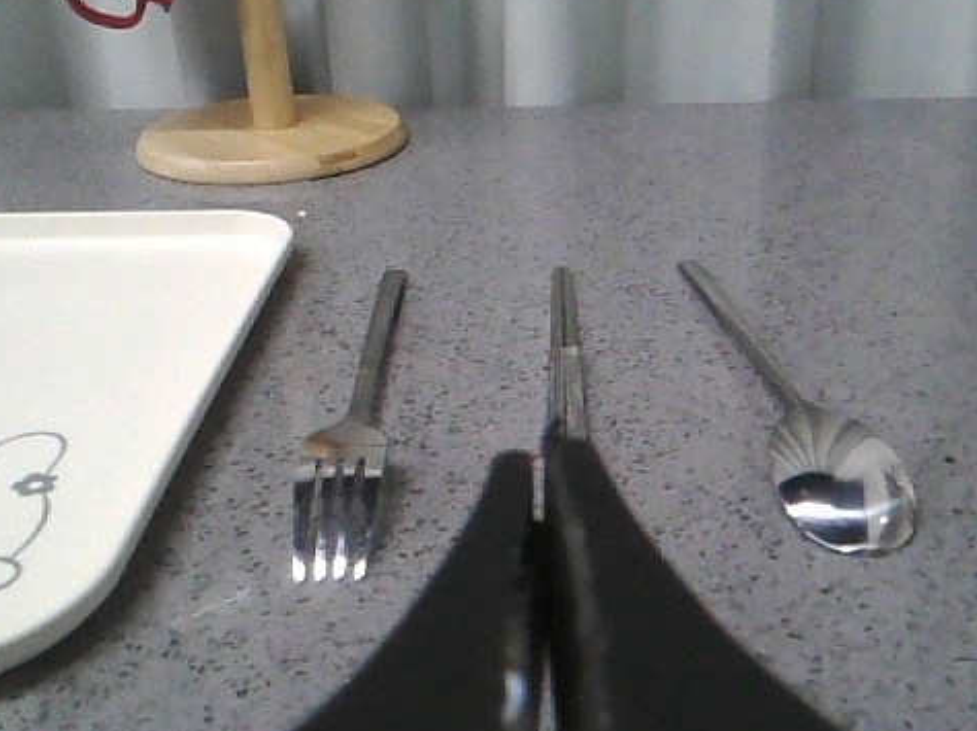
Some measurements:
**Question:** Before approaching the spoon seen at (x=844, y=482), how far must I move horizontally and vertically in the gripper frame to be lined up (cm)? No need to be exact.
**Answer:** Right: 8 cm, down: 8 cm

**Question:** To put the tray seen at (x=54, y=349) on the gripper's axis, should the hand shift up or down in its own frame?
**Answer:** Down

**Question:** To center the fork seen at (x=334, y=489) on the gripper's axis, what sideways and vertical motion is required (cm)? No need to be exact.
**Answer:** Left: 5 cm, down: 8 cm

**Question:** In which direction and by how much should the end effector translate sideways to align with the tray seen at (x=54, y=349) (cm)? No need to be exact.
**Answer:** Left: 17 cm

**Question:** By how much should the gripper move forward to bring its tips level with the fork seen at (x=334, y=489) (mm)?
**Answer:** 125 mm

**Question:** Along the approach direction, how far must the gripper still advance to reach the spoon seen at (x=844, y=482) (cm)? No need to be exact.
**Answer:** 13 cm

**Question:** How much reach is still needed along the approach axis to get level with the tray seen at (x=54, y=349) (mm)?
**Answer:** 224 mm

